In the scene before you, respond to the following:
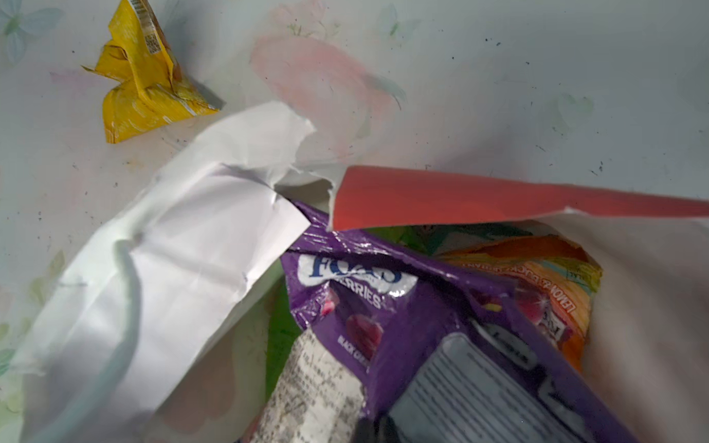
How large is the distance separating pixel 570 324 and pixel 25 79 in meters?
0.609

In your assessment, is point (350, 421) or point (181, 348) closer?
point (350, 421)

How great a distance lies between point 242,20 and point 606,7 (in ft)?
1.238

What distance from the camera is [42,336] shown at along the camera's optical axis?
0.104 m

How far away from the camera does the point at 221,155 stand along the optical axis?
0.098m

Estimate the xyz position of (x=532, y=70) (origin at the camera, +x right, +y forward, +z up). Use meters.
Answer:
(0.178, 0.342, 0.140)

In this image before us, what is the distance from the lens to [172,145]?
0.393 m

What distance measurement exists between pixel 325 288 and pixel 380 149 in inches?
10.08

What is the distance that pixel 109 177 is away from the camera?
401 mm

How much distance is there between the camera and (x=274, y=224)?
12.5 centimetres

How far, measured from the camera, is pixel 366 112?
0.363 meters

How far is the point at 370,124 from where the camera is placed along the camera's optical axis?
1.182ft

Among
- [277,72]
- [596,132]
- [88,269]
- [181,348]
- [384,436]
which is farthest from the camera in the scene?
[277,72]

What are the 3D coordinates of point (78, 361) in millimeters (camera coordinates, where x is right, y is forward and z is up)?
(-87, 112, -41)

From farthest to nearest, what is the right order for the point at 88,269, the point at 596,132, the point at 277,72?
the point at 277,72 > the point at 596,132 > the point at 88,269

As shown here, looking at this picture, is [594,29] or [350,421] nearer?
[350,421]

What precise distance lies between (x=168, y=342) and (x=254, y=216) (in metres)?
0.055

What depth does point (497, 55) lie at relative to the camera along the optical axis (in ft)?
1.149

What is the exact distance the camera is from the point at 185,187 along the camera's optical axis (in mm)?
101

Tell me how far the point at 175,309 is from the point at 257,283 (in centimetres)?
3.6

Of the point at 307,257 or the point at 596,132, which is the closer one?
the point at 307,257

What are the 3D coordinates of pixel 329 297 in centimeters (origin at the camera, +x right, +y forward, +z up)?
(-0.8, 11.4, -2.4)

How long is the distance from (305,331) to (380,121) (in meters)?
0.285
